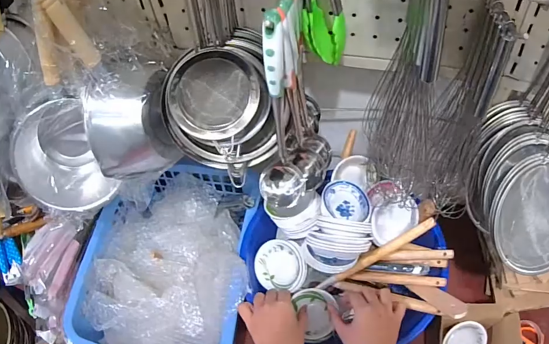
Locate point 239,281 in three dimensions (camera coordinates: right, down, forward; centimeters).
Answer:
(-5.7, 17.0, 53.8)

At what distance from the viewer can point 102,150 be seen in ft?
1.41

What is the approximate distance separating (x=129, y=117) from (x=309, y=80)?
291 mm

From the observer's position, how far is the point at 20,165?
0.41 m

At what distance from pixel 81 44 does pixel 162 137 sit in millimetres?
166

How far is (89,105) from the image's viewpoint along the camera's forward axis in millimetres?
411

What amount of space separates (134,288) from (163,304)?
66 millimetres

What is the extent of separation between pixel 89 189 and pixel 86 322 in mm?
247

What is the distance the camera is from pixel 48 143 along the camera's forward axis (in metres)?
0.48

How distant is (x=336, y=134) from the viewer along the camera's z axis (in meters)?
0.65

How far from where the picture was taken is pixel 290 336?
467 mm

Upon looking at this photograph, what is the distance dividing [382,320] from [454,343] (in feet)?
0.77

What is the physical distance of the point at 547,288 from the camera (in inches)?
20.11

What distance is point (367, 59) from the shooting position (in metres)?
0.47

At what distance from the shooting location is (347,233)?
1.771 feet

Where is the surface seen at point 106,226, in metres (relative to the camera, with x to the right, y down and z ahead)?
(-0.339, 0.109, 0.657)

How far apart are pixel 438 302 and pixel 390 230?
0.468 feet

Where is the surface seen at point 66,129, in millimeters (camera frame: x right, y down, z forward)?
(-325, -63, 483)
